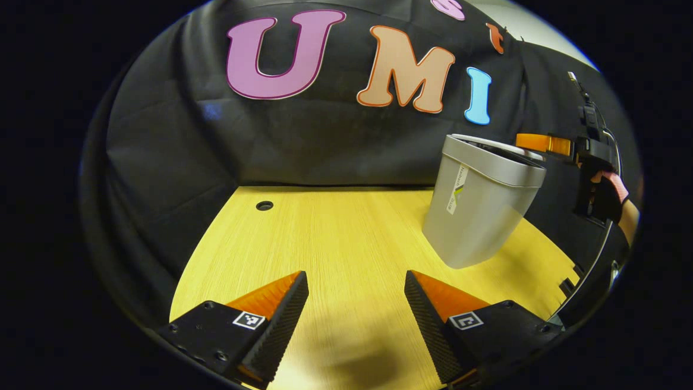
- So how far away from us is point column 384, row 129 in this picture?
- approximately 52.1cm
- So how much further back is point column 238, row 196 than point column 327, row 119, then?
- approximately 10.1cm
- Estimate how far point column 351, row 86 lies from the desk at column 334, row 244 in the physical scene.
- approximately 45.0cm
- As seen in the photo, which lies farther from the camera: the desk at column 334, row 244 or the garbage bin at column 480, row 205?
- the desk
- Which is nearer to the camera, would you say: point column 276, row 228 or point column 487, row 208?
- point column 487, row 208
- Could you work out the distance between the garbage bin at column 480, row 205 and point column 357, row 229?
- approximately 30.4cm
- How far away does point column 357, row 229 sit from the point where this was shot?
- approximately 48.3cm
- Find the depth of point column 351, row 86.
- approximately 42.3cm
